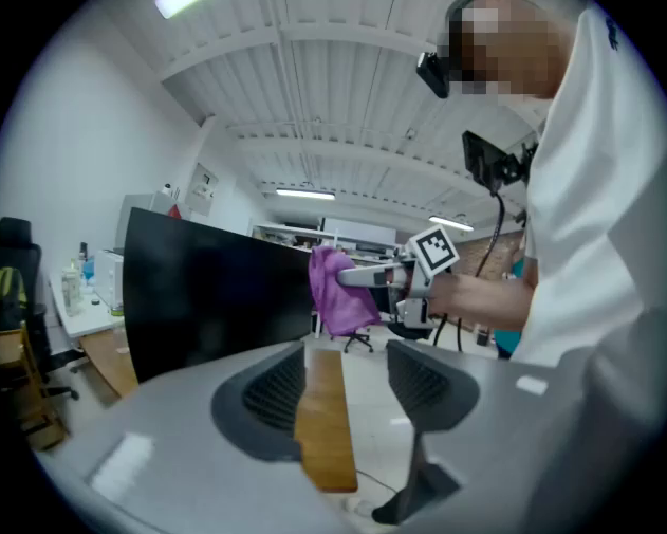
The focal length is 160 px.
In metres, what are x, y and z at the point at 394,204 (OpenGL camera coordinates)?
(1.335, 1.363, -3.210)

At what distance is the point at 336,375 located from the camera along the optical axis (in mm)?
491

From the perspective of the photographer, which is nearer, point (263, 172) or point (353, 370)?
point (353, 370)

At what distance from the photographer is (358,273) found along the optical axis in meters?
0.237

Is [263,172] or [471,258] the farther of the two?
[471,258]

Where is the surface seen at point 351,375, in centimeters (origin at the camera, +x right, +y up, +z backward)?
(18.4, -113.9, -147.4)

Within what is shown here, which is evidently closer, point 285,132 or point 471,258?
point 285,132

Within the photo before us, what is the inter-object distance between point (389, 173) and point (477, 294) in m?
2.661

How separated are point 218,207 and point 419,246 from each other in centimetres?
241.2

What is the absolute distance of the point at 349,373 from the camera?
4.957ft

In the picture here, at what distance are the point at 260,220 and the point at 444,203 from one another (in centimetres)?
375.2

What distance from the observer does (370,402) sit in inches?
43.99

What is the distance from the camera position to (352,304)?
9.08 inches

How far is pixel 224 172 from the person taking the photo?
5.673 ft

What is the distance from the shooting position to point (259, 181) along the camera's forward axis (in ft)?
9.060

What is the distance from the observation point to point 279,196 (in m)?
3.611

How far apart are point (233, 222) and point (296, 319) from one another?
235.1cm

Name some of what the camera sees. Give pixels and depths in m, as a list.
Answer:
- monitor [206, 304]: 0.287 m
